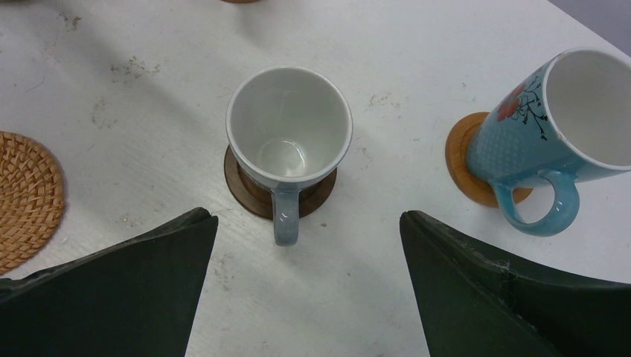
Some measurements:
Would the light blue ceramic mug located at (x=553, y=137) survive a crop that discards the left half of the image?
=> yes
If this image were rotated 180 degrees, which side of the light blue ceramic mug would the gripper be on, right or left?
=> right
